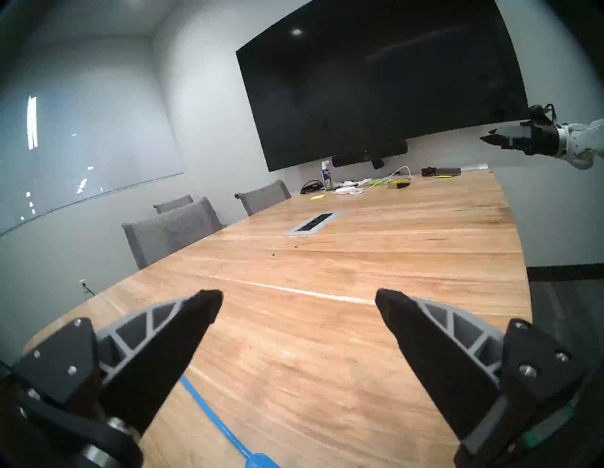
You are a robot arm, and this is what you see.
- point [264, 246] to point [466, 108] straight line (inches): 45.3
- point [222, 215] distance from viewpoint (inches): 101.8
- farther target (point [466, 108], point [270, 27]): point [270, 27]
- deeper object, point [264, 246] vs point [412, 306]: point [264, 246]
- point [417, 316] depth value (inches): 3.1
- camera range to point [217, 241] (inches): 35.9
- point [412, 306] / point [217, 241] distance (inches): 35.8
